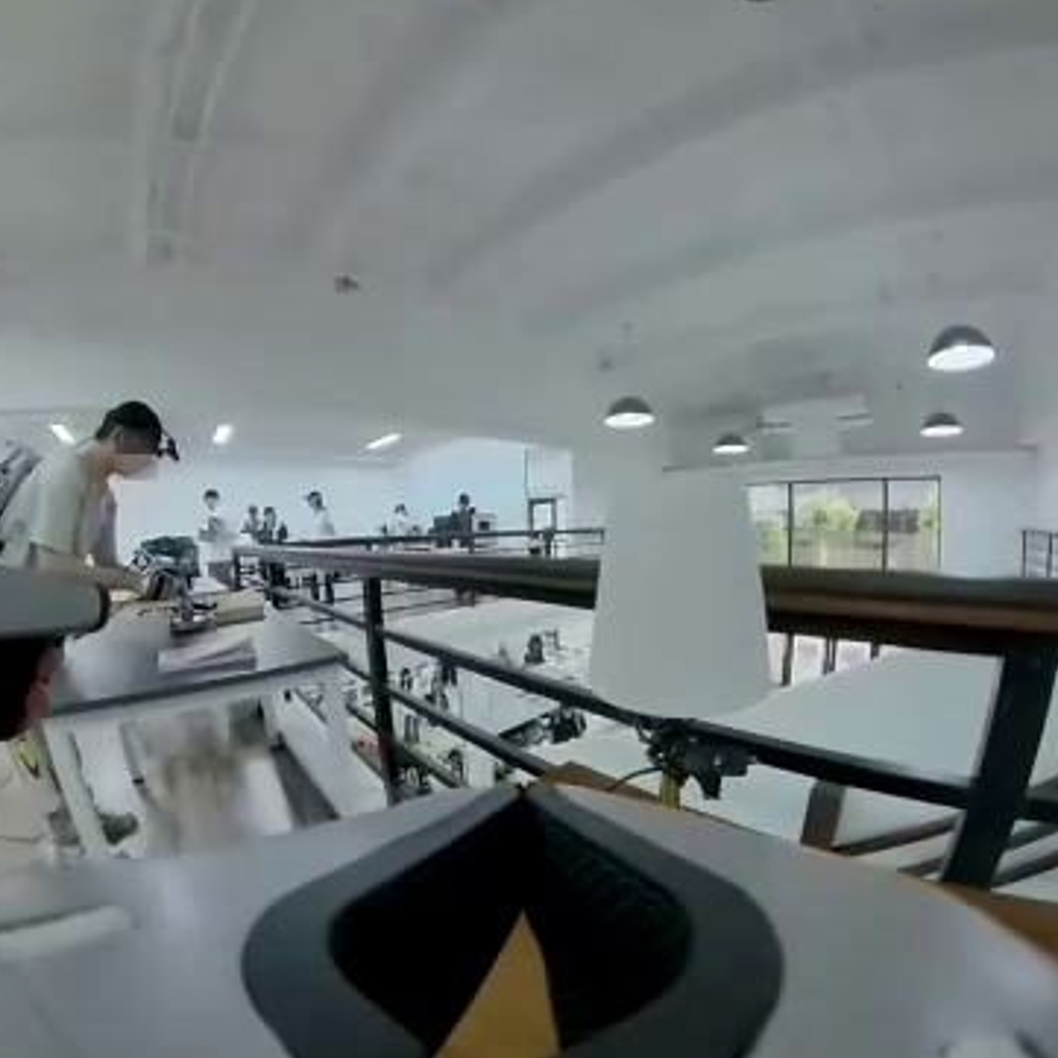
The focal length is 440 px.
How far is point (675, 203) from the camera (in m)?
2.741
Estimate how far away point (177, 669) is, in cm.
94.8
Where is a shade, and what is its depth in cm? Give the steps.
Position in the image: (693, 611)
Endpoints: (599, 594), (763, 594)
Size in the image = 763 - 599 = 164 px
Physical size: about 13.4 cm
Distance from the camera = focal length * physical size / size in the image = 440 * 13.4 / 164 = 36.0 cm
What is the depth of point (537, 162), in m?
2.403
